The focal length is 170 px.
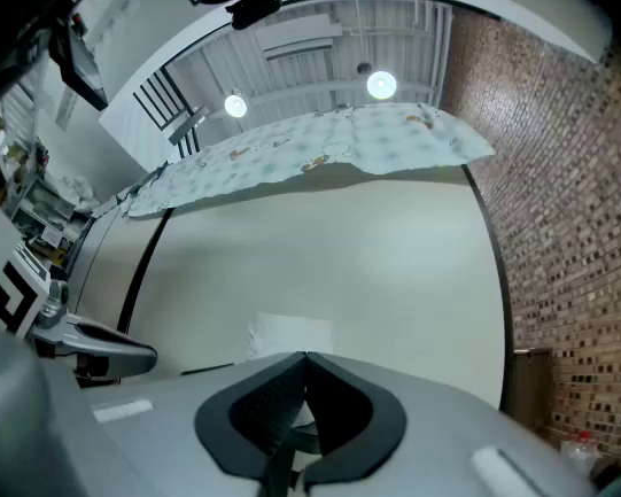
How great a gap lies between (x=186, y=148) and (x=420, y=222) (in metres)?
3.63

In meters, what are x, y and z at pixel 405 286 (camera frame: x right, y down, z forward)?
(0.131, 0.050, 0.216)

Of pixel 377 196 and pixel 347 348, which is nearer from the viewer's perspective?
pixel 347 348

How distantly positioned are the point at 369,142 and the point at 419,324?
1.311 feet

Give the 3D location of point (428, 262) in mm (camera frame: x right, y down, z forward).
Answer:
(170, 17, 222)

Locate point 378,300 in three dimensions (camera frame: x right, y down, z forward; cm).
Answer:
(9.2, 6.9, 21.9)

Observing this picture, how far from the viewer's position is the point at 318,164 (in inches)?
12.91

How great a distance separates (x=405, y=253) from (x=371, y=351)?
0.15 metres

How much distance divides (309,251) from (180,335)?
31.6cm

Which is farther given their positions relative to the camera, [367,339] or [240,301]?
[240,301]

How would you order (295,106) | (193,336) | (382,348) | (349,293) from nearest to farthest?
(382,348), (349,293), (193,336), (295,106)

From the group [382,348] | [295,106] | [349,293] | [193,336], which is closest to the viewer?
[382,348]

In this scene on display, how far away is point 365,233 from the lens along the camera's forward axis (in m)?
0.27

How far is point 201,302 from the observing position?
30.2 centimetres

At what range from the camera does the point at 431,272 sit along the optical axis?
214 millimetres

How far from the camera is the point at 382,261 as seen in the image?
0.24m

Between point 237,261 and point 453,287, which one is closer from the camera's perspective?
point 453,287

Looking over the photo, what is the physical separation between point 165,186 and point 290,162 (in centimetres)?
64.1

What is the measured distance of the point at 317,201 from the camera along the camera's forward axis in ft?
1.10

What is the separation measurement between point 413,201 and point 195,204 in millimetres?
590

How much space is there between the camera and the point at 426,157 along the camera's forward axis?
0.29 meters

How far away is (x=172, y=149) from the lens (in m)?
2.23

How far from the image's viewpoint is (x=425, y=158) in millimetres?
287
